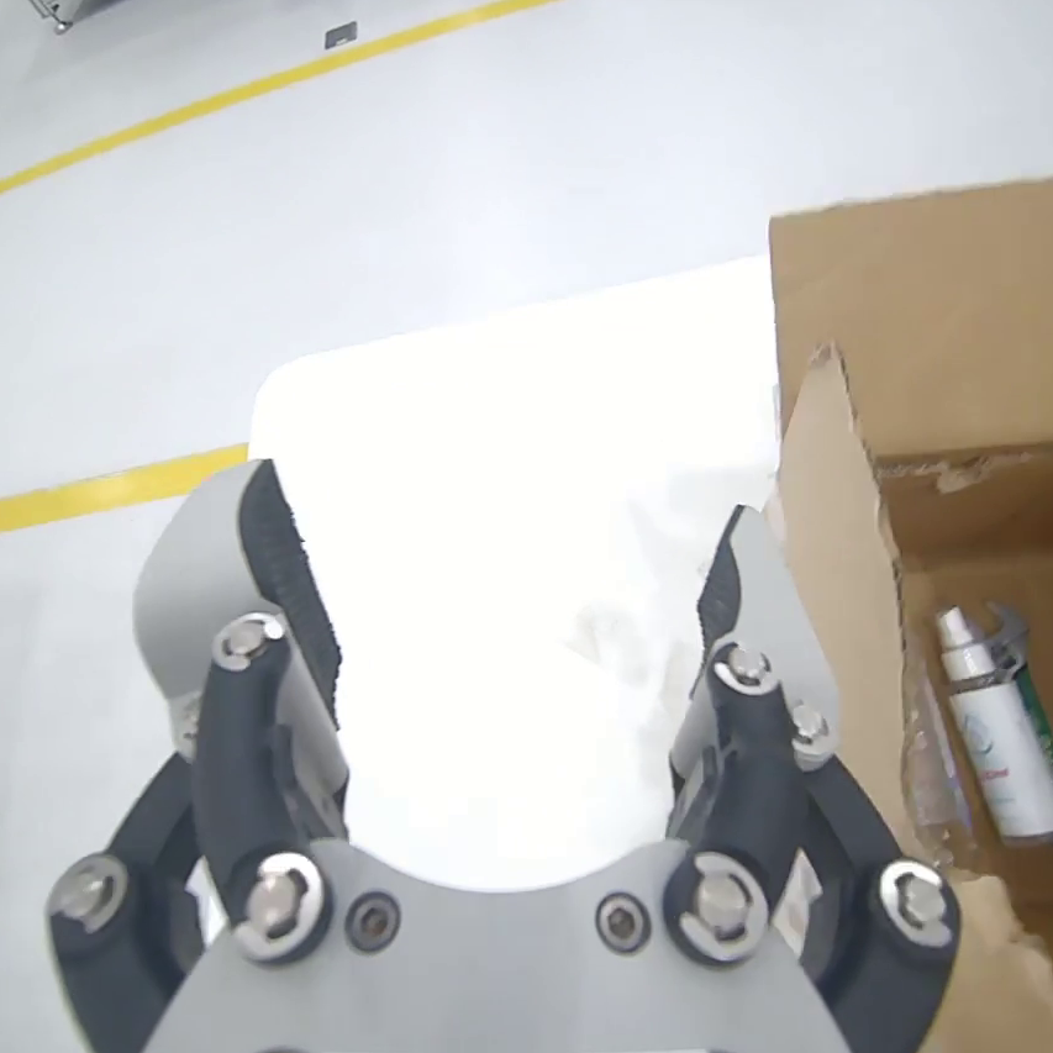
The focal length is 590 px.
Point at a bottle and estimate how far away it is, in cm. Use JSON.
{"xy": [1023, 798], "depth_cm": 31.8}
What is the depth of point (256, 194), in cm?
166.9
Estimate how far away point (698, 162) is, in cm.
136.2
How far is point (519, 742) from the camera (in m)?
0.426
